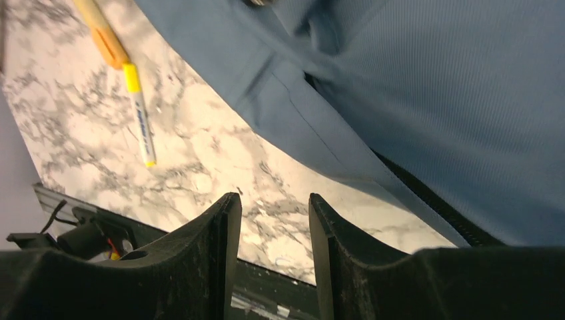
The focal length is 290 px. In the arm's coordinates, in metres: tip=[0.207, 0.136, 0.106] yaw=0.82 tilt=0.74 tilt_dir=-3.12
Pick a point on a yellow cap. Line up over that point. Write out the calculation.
Yellow cap: at (130, 70)
Going straight down, the gripper lands at: (320, 165)
Error right in the picture: about -0.245 m
Error up in the picture: about 0.054 m
Picture right, in the arm's axes = (cos(yaw), sin(yaw)) = (cos(0.82), sin(0.82)) = (0.682, 0.731)
Picture up, in the arm's axes = (-sin(yaw), cos(yaw)) = (-0.731, 0.682)
Move = error right * picture right + error up * picture up = -0.245 * (0.682, 0.731) + 0.054 * (-0.731, 0.682) = (-0.207, -0.142) m
New position = tip + move = (0.207, 0.136) + (-0.207, -0.142) = (0.000, -0.006) m
Length of the move = sqrt((-0.207)^2 + (-0.142)^2) = 0.251 m
Lined up before moving (within 0.02 m)? 0.251 >= 0.02, so no
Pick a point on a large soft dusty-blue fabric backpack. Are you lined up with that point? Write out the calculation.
Large soft dusty-blue fabric backpack: at (403, 91)
Going straight down, the gripper lands at: (320, 165)
Error right in the picture: about 0.045 m
Error up in the picture: about 0.050 m
Picture right, in the arm's axes = (cos(yaw), sin(yaw)) = (cos(0.82), sin(0.82)) = (0.682, 0.731)
Picture up, in the arm's axes = (-sin(yaw), cos(yaw)) = (-0.731, 0.682)
Move = error right * picture right + error up * picture up = 0.045 * (0.682, 0.731) + 0.050 * (-0.731, 0.682) = (-0.006, 0.067) m
New position = tip + move = (0.207, 0.136) + (-0.006, 0.067) = (0.201, 0.203) m
Length of the move = sqrt((-0.006)^2 + 0.067^2) = 0.067 m
Lined up (within 0.02 m)? 0.067 >= 0.02, so no
